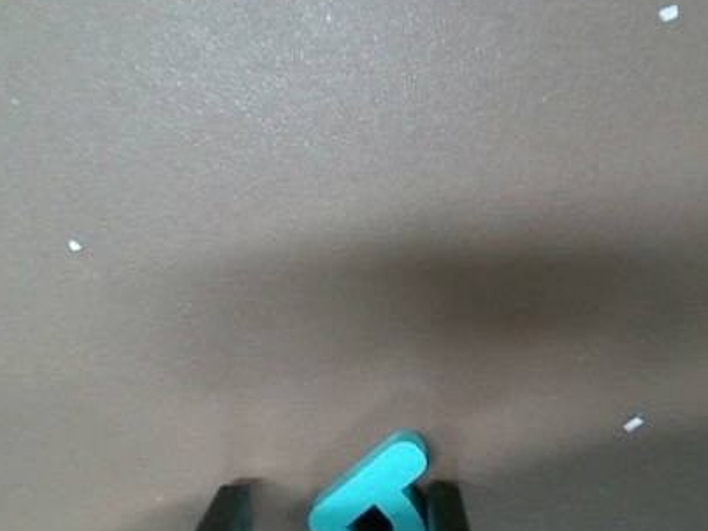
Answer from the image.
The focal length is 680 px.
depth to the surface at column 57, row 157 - 0.151 meters.
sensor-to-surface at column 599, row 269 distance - 0.143 meters.
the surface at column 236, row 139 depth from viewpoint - 0.147 meters.
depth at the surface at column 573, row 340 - 0.146 meters.
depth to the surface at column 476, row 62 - 0.139 meters.
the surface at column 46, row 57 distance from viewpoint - 0.148 meters.
